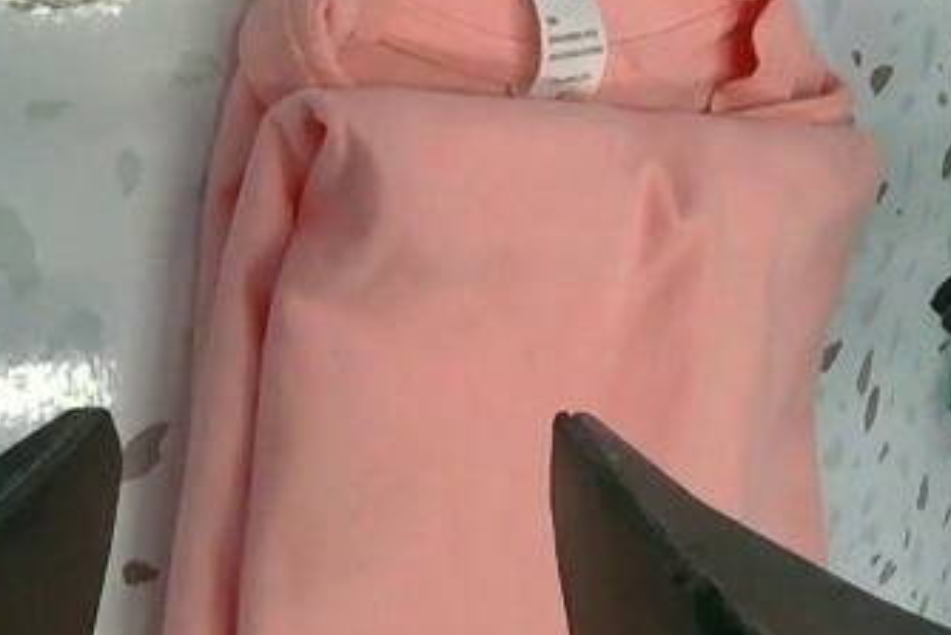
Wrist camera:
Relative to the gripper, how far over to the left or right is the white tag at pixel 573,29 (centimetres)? right by 5.2
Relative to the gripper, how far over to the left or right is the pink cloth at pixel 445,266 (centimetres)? right by 1.9
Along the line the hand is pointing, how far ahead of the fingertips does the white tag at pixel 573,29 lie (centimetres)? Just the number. 13.2
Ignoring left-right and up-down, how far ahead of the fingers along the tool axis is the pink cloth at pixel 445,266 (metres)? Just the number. 0.061
